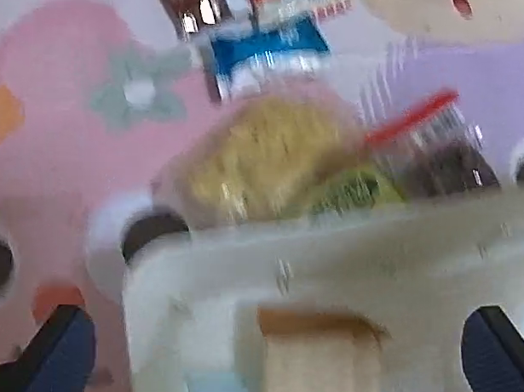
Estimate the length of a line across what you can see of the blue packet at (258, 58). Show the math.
Physical span: about 7.7 cm
Edge pixels: (212, 69), (326, 43)
Apparent span = sqrt((326 - 212)^2 + (69 - 43)^2) = 117 px
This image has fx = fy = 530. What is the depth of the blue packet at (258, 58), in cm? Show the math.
Depth = focal length * physical span / apparent span = 530 * 7.7 / 117 = 34.9 cm
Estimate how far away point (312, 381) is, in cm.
22.6
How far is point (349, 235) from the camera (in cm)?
22.5
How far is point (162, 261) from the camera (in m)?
0.208
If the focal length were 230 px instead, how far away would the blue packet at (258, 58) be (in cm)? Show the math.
Depth = focal length * physical span / apparent span = 230 * 7.7 / 117 = 15.1 cm
